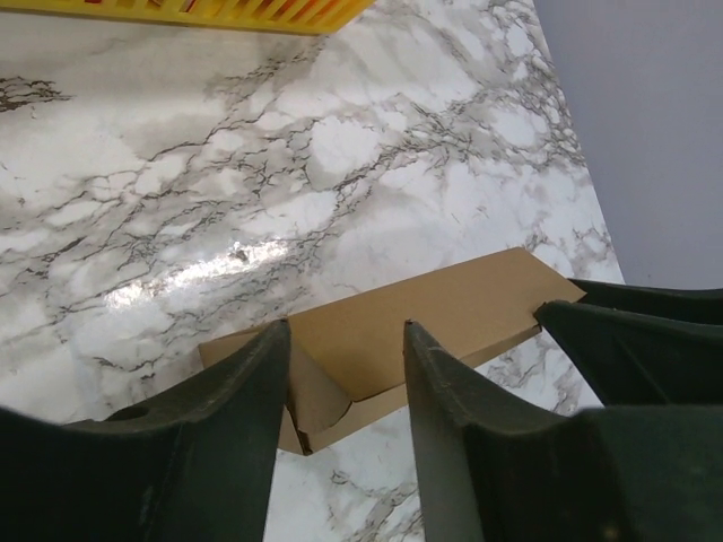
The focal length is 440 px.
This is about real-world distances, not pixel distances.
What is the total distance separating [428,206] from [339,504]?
23.4 centimetres

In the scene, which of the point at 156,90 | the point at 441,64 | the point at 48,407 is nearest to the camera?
the point at 48,407

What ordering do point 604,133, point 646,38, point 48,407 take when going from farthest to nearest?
point 604,133 > point 646,38 > point 48,407

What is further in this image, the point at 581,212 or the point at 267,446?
the point at 581,212

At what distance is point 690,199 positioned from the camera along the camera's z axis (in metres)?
0.53

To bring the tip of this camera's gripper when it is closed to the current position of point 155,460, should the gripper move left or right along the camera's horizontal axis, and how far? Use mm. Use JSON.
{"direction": "left", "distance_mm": 20}

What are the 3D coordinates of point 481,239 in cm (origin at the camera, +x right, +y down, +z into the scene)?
(10.8, -3.4, 40.8)

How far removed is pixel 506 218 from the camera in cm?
43.8

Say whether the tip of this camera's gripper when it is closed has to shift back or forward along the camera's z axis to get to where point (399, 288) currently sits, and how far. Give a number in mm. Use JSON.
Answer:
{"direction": "forward", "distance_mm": 77}

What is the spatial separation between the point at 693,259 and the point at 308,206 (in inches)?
20.15

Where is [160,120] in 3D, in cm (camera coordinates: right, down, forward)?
(-11.6, -8.9, 24.9)

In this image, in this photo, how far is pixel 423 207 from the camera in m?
0.37

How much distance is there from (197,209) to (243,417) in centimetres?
18.7

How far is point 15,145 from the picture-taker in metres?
0.21

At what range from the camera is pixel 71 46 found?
22.8 cm

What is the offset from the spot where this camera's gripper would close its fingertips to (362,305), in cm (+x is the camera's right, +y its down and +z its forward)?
(0.5, -0.5, 6.1)

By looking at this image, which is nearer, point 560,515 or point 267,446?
point 560,515

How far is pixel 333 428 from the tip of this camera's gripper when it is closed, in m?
0.04

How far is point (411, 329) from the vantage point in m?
0.14

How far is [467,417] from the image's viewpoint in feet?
0.23

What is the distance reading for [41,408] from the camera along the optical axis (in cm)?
19.5

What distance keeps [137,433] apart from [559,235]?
511 mm

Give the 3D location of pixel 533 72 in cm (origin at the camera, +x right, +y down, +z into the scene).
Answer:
(20.4, -24.5, 52.8)

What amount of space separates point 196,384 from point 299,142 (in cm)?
24.2

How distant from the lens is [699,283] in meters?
0.55

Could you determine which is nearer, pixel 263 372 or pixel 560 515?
pixel 560 515
